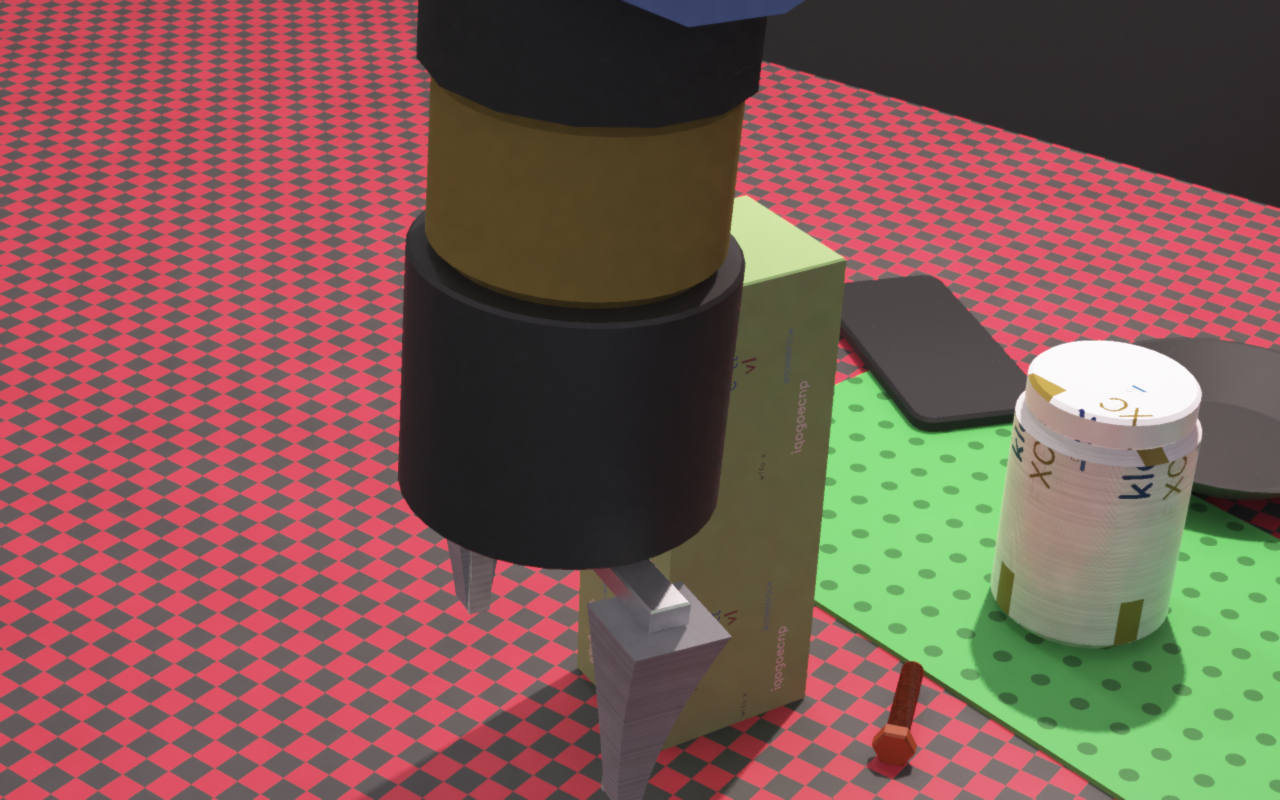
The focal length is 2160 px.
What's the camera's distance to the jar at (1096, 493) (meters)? 0.906
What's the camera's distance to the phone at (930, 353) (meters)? 1.169
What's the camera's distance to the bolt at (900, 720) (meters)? 0.885
